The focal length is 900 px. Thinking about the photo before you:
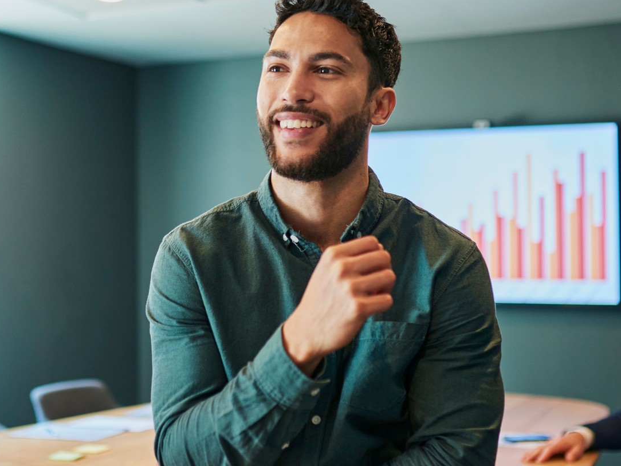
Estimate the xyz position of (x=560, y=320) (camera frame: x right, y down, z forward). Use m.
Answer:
(1.44, 0.50, 5.29)

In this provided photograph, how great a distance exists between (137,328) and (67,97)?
1707mm

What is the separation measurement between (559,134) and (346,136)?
13.6 ft

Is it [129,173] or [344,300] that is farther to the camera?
[129,173]

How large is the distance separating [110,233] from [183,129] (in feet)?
2.93

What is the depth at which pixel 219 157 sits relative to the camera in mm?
6142

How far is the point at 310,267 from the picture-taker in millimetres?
1341

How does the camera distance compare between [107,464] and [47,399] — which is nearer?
[107,464]

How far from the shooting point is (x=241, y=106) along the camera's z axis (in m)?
6.10

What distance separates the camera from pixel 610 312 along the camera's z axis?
5195 millimetres

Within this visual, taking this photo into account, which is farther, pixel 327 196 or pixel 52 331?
pixel 52 331

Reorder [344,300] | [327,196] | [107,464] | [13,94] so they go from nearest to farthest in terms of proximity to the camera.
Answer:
[344,300] < [327,196] < [107,464] < [13,94]

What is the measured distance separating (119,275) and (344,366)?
5.07m

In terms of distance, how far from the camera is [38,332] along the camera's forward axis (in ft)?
17.8

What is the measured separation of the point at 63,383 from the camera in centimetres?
424

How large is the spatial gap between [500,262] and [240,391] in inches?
173

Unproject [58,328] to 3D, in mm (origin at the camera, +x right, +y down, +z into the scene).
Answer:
(-1597, 604, 5610)

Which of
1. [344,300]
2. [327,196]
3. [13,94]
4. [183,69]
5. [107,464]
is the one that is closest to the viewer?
[344,300]

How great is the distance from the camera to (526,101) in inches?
212

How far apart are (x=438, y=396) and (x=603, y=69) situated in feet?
14.4

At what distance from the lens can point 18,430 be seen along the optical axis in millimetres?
3189

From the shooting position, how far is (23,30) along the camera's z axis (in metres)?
5.13

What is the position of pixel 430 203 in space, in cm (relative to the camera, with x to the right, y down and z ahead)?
(72, -18, 549)
